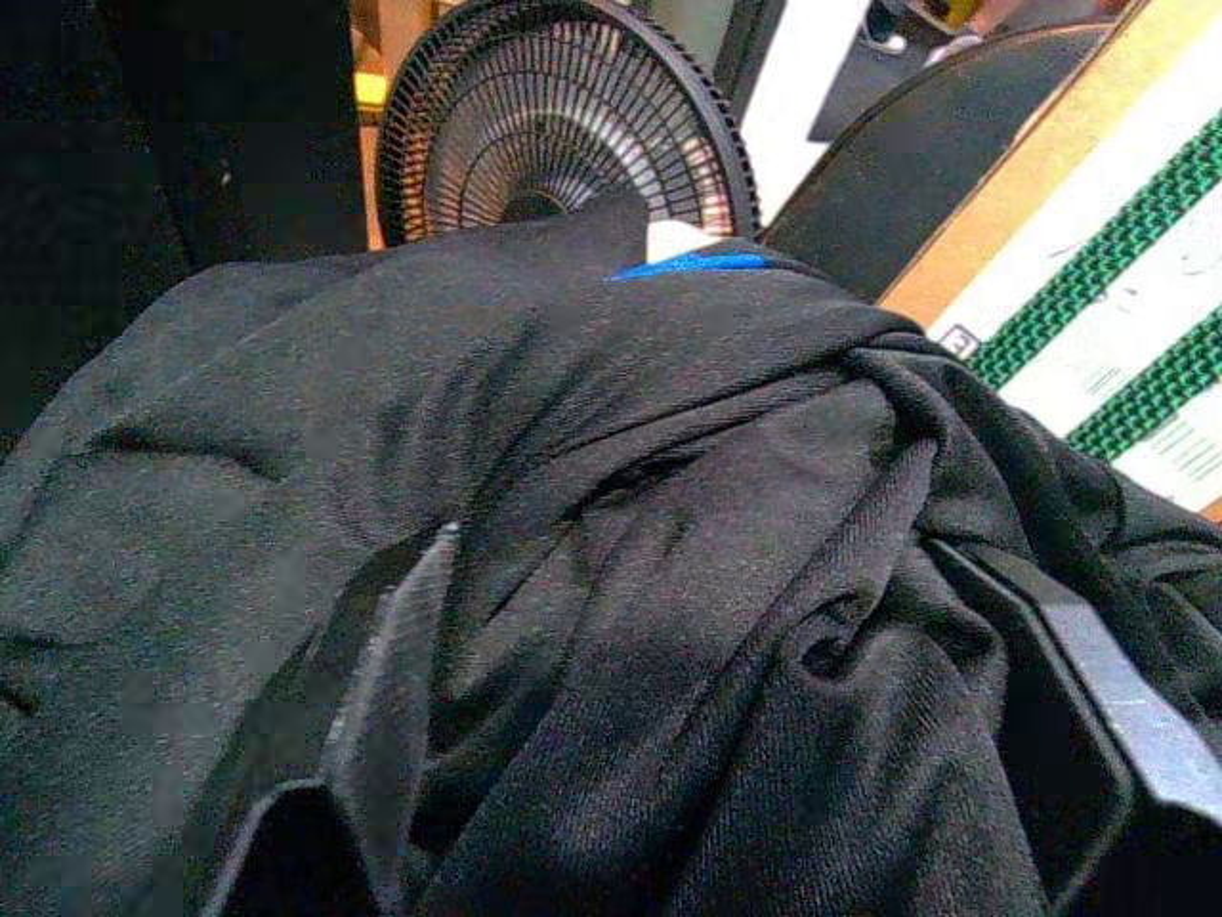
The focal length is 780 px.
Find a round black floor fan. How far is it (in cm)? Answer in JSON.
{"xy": [531, 106], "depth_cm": 56.0}
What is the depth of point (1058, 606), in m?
0.090
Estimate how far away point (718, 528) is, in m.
0.095
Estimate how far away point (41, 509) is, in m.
0.114
